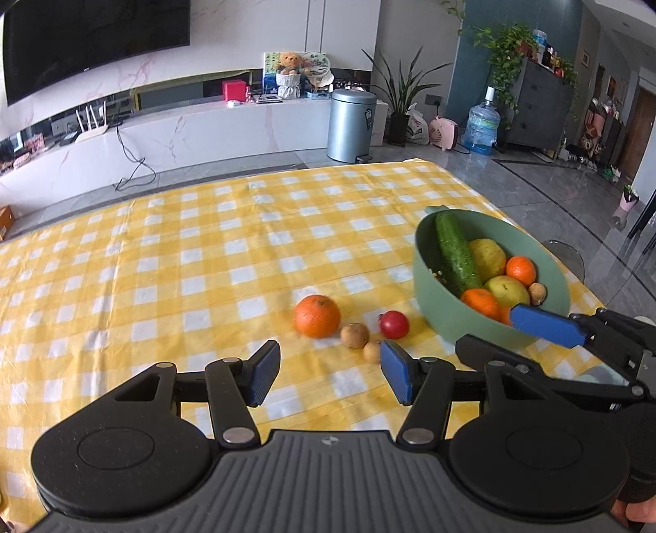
Query: will need to grip the orange at <317, 315>, how wide is it
Answer in inches.
Result: 1.8 in
Query: Of the green bowl at <447, 315> and the cucumber at <458, 261>, which is a longer way from the camera?
Result: The cucumber
Query: Hey, how wide's the small brown fruit at <354, 335>, in inches?
Result: 1.1 in
